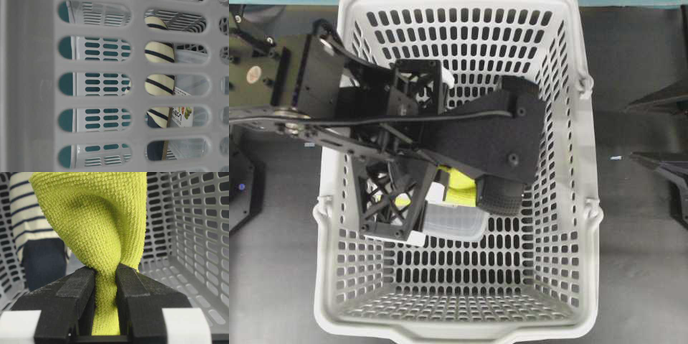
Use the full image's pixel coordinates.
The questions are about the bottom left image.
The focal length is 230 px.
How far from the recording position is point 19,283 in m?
0.496

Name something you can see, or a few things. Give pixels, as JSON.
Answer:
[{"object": "yellow cloth", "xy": [97, 219]}]

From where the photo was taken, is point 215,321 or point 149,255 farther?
point 149,255

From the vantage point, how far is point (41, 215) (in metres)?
0.351

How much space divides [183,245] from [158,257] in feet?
0.273

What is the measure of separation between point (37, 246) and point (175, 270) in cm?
26.7

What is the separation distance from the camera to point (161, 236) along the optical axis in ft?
1.673

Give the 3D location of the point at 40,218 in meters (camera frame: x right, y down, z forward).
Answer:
(-0.109, -0.059, 0.352)

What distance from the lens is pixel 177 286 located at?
39.9cm

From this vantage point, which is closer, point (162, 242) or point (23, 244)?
point (23, 244)

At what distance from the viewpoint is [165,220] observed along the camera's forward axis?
1.659 feet

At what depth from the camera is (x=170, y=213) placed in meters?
0.492

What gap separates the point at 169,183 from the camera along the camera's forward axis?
458 millimetres

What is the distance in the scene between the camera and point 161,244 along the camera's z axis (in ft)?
1.662

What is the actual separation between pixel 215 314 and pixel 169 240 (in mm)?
233

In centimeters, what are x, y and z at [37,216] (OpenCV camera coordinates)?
(-11.2, -6.2, 35.1)

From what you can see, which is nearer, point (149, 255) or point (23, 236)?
point (23, 236)

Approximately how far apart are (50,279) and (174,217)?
0.905 feet
